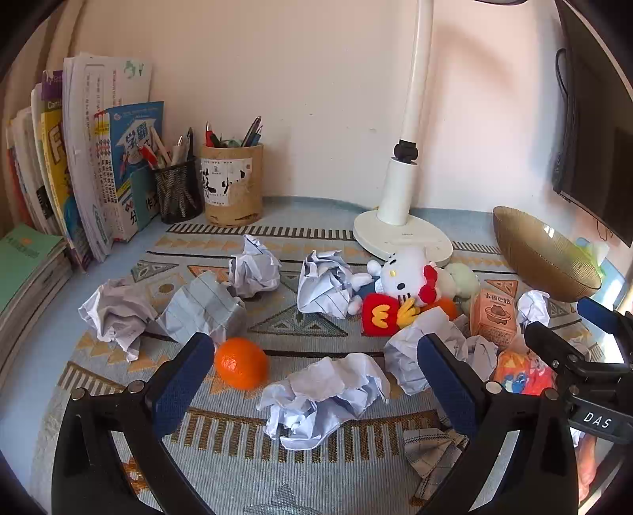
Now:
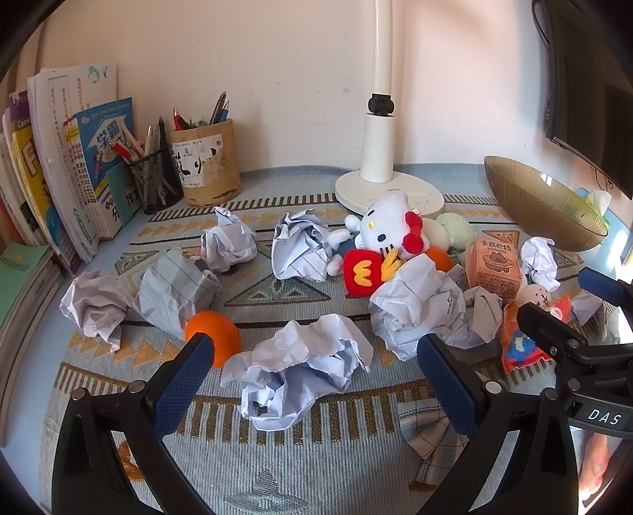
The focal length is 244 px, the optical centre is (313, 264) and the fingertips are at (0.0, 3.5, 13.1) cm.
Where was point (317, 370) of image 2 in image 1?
[342, 399]
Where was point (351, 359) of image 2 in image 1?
[371, 392]
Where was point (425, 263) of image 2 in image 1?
[442, 314]
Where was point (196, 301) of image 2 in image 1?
[227, 327]
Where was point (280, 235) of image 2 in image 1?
[310, 273]
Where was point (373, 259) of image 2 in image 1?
[391, 304]
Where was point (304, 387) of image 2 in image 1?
[330, 413]
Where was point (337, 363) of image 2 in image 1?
[362, 395]
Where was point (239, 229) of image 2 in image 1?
[268, 260]
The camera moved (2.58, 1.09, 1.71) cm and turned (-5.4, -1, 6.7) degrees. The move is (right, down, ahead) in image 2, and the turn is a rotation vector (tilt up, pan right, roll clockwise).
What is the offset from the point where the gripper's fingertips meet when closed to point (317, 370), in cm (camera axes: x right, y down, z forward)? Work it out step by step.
Same point in image 1: (342, 399)
Lens distortion: too large to triangulate
Depth by eye ~ 11.9 cm
Right of the camera ~ 0.2 cm
Down from the camera ~ 5.5 cm
From the fingertips = (right, down, depth) - fingertips = (0.2, 5.5, 11.9) - (0.0, 3.5, 13.1) = (0.2, 2.0, -1.2) cm
Between the fingers? maybe
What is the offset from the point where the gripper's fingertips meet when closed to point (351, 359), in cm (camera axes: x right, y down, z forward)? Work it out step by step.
Same point in image 1: (371, 392)
Lens distortion: too large to triangulate
Depth by eye ~ 11.8 cm
Right of the camera ~ 1.9 cm
Down from the camera ~ 4.9 cm
From the fingertips = (right, down, depth) - fingertips = (1.9, 4.9, 11.8) - (0.0, 3.5, 13.1) = (1.9, 1.4, -1.3) cm
Between the fingers? maybe
